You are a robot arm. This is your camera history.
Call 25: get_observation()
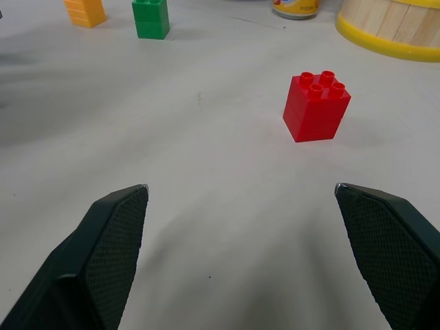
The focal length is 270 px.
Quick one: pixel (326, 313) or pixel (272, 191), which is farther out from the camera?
pixel (272, 191)
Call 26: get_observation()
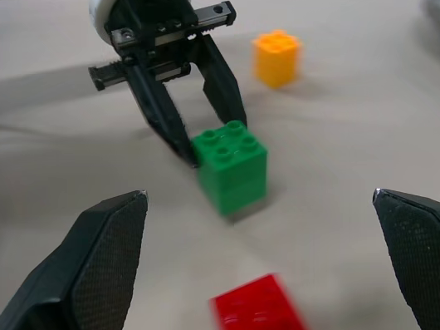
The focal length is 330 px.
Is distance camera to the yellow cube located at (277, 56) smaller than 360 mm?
Yes
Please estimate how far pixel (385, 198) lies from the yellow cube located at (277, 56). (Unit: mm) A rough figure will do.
210
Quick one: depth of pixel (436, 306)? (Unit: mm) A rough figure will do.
70
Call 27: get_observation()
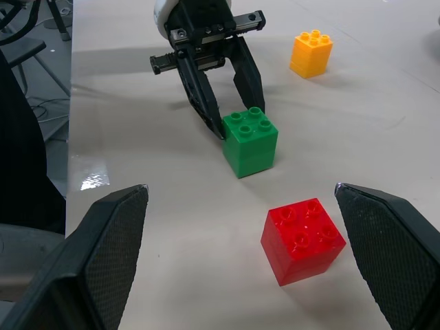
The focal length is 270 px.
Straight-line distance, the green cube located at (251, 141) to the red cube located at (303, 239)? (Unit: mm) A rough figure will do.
75
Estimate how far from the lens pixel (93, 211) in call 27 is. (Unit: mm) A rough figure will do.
72
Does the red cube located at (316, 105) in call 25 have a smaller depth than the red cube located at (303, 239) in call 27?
No
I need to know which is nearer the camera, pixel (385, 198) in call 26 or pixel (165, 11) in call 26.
pixel (385, 198) in call 26
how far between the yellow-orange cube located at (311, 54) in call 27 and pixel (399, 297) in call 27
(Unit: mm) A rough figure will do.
268
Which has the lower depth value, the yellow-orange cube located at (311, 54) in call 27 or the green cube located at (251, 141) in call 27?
green cube
